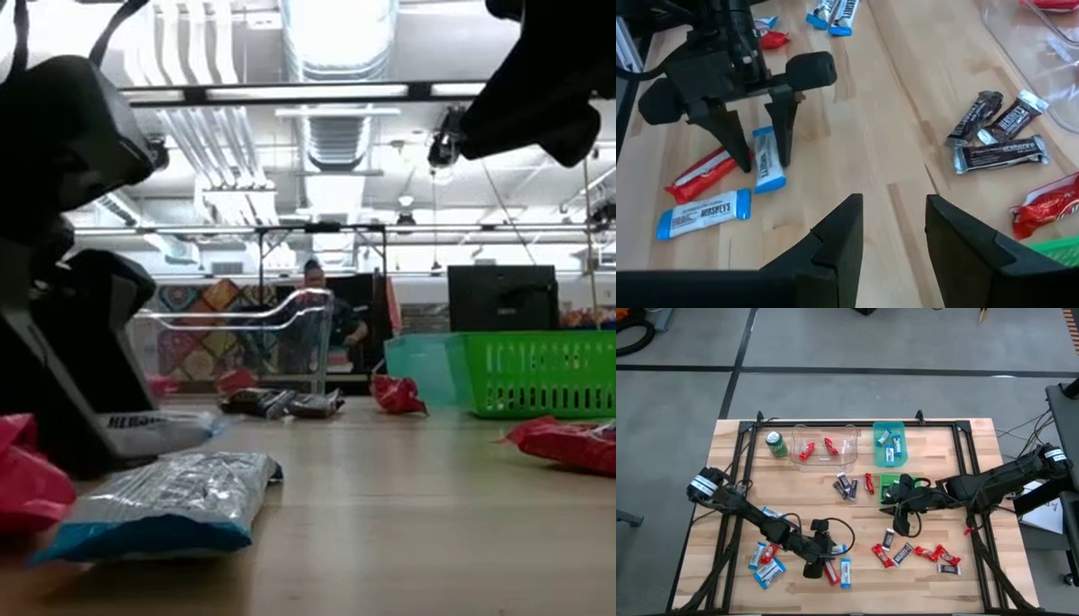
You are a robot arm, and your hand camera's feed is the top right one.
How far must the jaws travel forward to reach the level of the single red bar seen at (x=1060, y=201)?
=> 0.122 metres
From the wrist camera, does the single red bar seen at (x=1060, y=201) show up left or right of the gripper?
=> right
